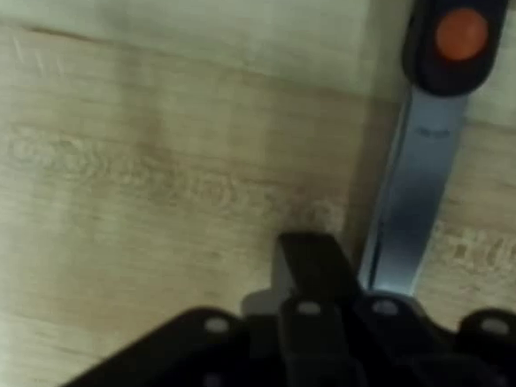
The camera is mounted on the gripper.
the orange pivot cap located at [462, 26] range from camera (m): 0.142
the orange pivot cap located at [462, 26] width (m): 0.011
